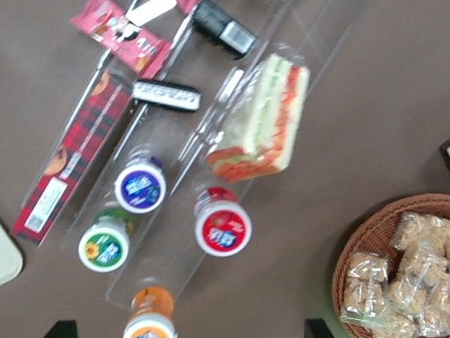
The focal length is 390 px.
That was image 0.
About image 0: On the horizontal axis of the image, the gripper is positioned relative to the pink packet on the right.
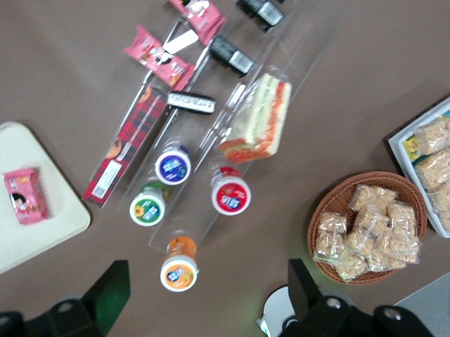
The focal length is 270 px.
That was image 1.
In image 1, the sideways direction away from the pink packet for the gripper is right.
